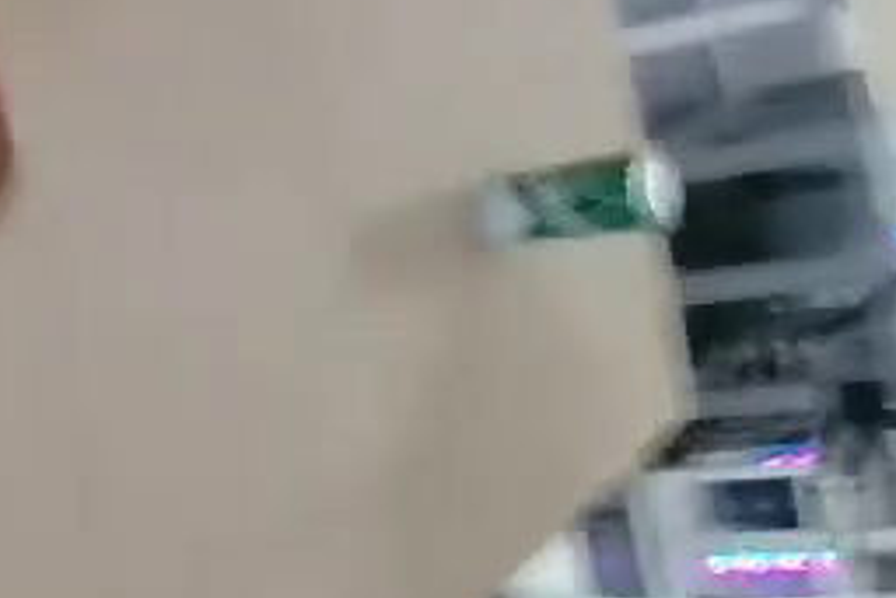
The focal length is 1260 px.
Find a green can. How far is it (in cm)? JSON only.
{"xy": [621, 190], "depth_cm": 78.1}
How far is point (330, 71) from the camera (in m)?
0.719
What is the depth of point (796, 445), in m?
2.920
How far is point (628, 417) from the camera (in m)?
1.039
